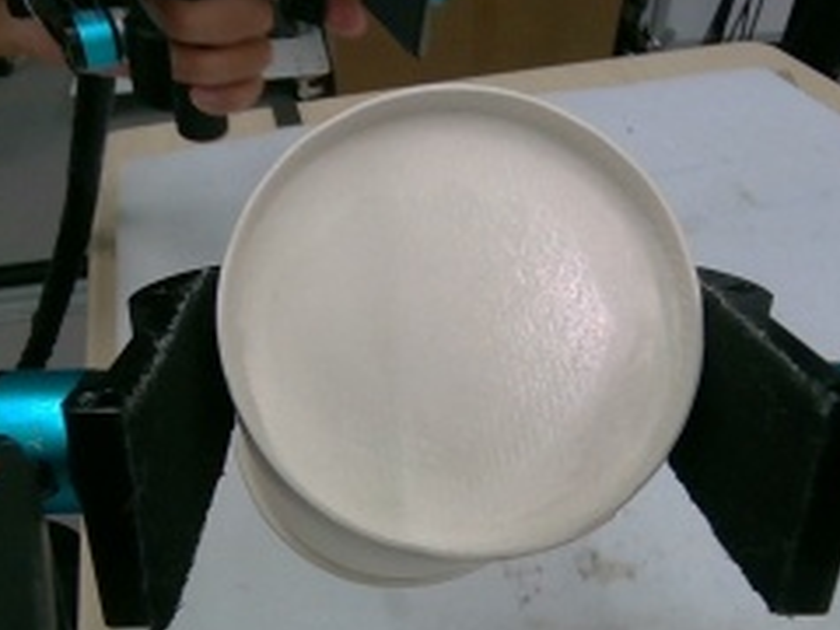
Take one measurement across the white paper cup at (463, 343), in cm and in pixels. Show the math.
Real size: about 5.9 cm
Edge pixels: (422, 88), (498, 557)
Apparent size = sqrt((498 - 422)^2 + (557 - 88)^2) = 475 px
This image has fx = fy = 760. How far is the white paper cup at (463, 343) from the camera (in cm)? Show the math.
Distance = focal length * real size / apparent size = 760 * 5.9 / 475 = 9.4 cm
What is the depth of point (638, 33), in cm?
202.3
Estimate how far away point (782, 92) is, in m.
0.575
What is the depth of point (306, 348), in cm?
9.4
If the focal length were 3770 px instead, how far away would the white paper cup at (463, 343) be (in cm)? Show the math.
Distance = focal length * real size / apparent size = 3770 * 5.9 / 475 = 46.8 cm
